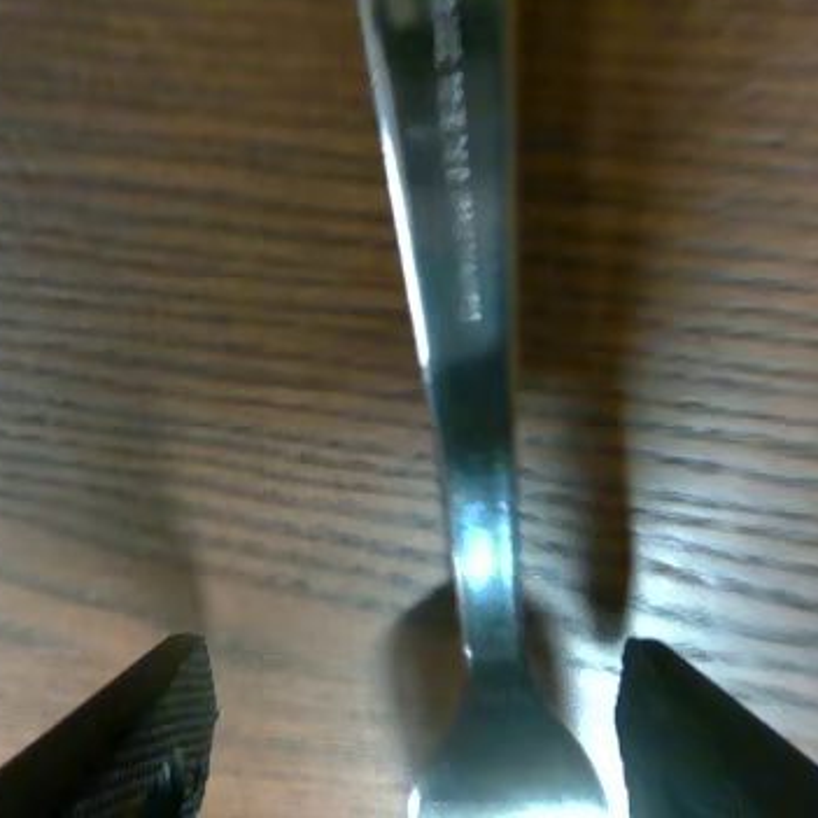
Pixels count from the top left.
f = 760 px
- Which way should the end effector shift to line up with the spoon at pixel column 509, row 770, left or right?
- Right.
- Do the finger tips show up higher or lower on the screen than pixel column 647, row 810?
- Higher.
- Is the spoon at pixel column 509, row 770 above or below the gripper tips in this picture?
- Below.
